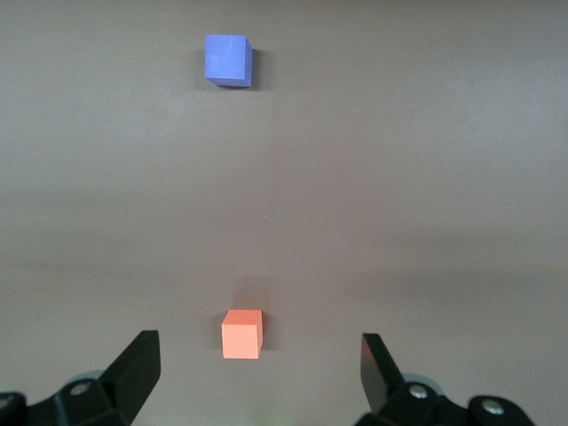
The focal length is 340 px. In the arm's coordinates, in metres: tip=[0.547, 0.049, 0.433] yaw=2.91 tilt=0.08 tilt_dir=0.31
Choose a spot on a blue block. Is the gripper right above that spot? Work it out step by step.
Blue block: at (227, 52)
Spot straight below the gripper: (293, 209)
Error right in the image ≈ -0.091 m
Error up in the image ≈ 0.239 m
Image right, in the arm's axes = (cos(yaw), sin(yaw)) = (cos(2.91), sin(2.91)) = (-0.973, 0.230)
Image up, in the arm's axes = (-sin(yaw), cos(yaw)) = (-0.230, -0.973)
Move = error right × image right + error up × image up = -0.091 × (-0.973, 0.230) + 0.239 × (-0.230, -0.973) = (0.034, -0.253) m
Goal = tip + move = (0.547, 0.049) + (0.034, -0.253) = (0.581, -0.204) m
Length of the move = √(0.034² + (-0.253)²) = 0.255 m
Lined up (within 0.02 m)? 0.255 ≥ 0.02, so no
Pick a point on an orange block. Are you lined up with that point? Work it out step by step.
Orange block: at (241, 327)
Spot straight below the gripper: (293, 209)
Error right in the image ≈ -0.088 m
Error up in the image ≈ -0.194 m
Image right, in the arm's axes = (cos(yaw), sin(yaw)) = (cos(2.91), sin(2.91)) = (-0.973, 0.230)
Image up, in the arm's axes = (-sin(yaw), cos(yaw)) = (-0.230, -0.973)
Move = error right × image right + error up × image up = -0.088 × (-0.973, 0.230) + (-0.194) × (-0.230, -0.973) = (0.130, 0.169) m
Goal = tip + move = (0.547, 0.049) + (0.130, 0.169) = (0.677, 0.218) m
Length of the move = √(0.130² + 0.169²) = 0.213 m
Lined up (within 0.02 m)? 0.213 ≥ 0.02, so no
